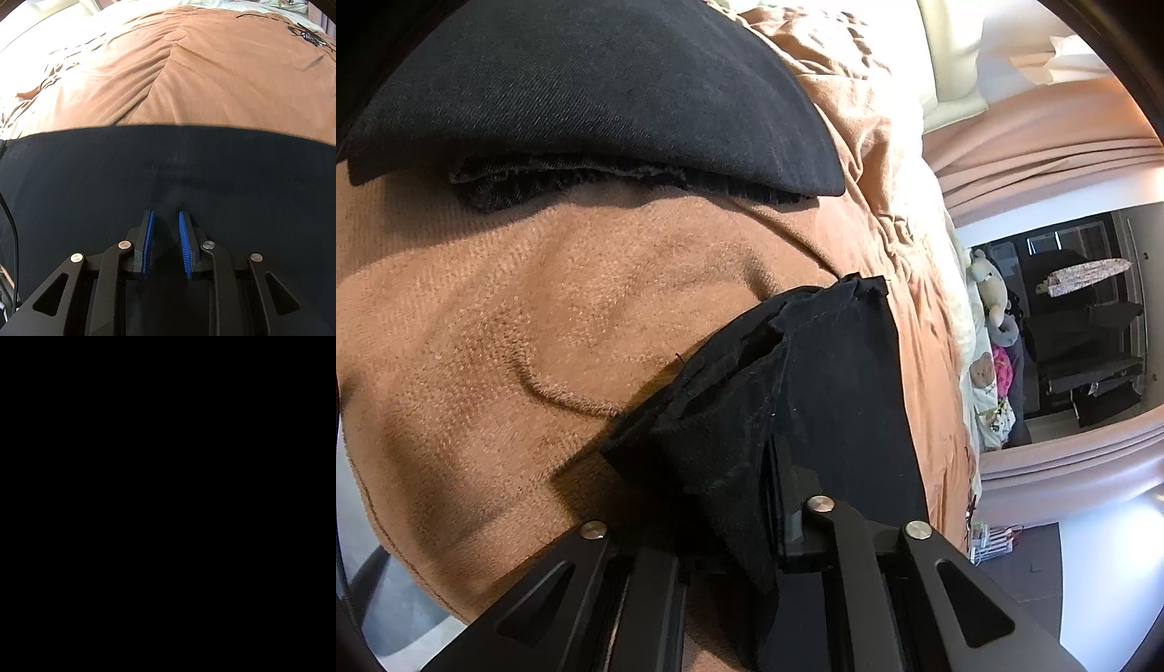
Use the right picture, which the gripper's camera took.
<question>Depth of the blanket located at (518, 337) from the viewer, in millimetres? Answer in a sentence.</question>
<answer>The distance from the camera to the blanket located at (518, 337) is 61 mm.</answer>
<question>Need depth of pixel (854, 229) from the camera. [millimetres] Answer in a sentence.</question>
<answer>Measured from the camera, pixel (854, 229) is 312 mm away.</answer>
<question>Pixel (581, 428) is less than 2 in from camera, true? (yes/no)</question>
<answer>no</answer>
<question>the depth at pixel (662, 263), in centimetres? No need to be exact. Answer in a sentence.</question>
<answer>From the viewpoint of this photo, pixel (662, 263) is 10 cm away.</answer>
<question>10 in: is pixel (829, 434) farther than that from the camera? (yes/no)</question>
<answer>no</answer>
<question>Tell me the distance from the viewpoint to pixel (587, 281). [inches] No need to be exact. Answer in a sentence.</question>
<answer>The estimated depth of pixel (587, 281) from the camera is 3 in.</answer>
